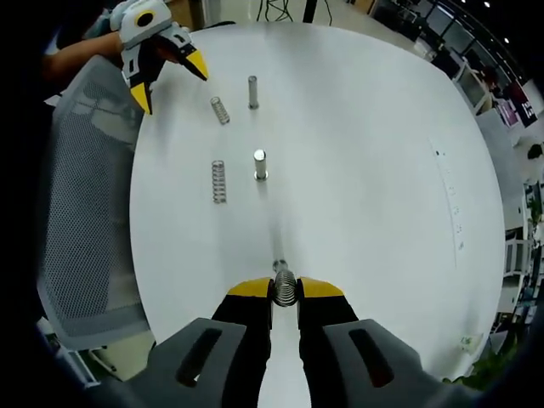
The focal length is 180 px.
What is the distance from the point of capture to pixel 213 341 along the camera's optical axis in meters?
0.047

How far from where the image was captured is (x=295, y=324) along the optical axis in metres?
0.185

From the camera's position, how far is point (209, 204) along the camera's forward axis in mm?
211

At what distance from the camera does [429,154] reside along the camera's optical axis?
266 mm

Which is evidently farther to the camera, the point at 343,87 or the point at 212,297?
the point at 343,87

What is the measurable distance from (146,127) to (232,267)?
0.269m

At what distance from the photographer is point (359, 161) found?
0.241 metres

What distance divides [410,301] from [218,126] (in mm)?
407

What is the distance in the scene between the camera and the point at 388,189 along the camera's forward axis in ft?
0.773

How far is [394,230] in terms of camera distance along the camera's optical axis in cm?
22.2

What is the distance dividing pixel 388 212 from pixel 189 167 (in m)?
0.286

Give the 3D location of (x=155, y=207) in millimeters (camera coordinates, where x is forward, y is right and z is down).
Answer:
(203, -168, 7)

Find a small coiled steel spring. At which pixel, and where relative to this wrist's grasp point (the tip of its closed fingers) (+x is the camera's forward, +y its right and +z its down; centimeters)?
[286, 288], offset (-1.6, 0.1, -0.5)

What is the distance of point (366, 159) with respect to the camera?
243 millimetres

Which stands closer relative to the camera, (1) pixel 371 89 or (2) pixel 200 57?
(2) pixel 200 57

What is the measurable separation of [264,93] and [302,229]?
220 mm

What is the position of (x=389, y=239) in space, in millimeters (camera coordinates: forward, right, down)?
(219, 158, 52)

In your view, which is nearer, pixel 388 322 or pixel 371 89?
pixel 388 322
